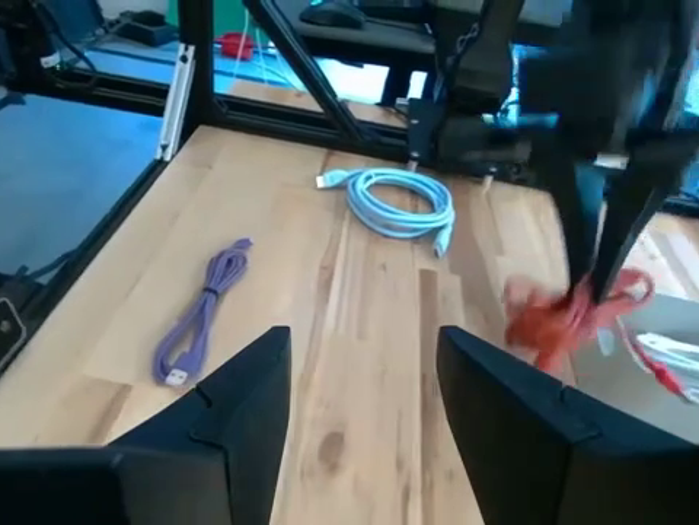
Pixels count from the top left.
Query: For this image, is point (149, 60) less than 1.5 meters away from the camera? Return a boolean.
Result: false
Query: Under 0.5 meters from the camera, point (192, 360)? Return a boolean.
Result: true
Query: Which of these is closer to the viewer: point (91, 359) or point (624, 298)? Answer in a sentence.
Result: That would be point (624, 298).
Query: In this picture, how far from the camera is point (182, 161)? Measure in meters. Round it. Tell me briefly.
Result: Approximately 0.58 meters.
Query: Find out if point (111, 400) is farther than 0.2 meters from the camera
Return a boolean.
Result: true
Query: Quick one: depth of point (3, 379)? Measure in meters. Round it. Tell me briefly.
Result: 0.33 meters or so.
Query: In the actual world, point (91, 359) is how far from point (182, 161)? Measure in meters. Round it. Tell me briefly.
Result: approx 0.31 meters
